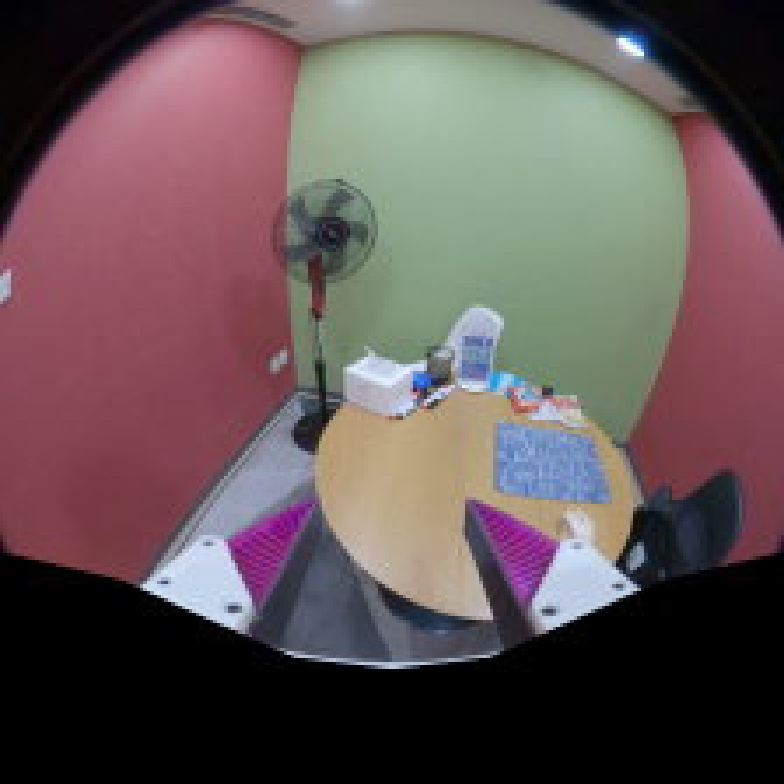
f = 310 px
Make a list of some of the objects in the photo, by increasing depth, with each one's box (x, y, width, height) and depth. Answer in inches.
1. blue patterned placemat: [497, 424, 115, 80]; 25.5 in
2. white tissue box: [343, 357, 70, 59]; 29.1 in
3. red snack packet: [508, 385, 34, 28]; 32.9 in
4. blue snack packet: [490, 371, 35, 25]; 37.5 in
5. black standing fan: [273, 178, 105, 274]; 40.1 in

